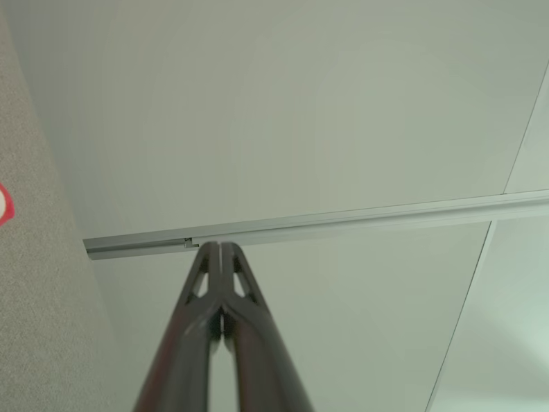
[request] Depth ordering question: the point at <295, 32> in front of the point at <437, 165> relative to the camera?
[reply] Yes
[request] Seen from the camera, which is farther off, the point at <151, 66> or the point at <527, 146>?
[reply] The point at <527, 146>
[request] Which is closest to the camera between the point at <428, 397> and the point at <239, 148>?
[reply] The point at <239, 148>
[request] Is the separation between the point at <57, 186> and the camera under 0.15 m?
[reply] No
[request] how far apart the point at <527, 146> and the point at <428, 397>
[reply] 0.918 m
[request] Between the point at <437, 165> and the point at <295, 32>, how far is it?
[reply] 0.437 m
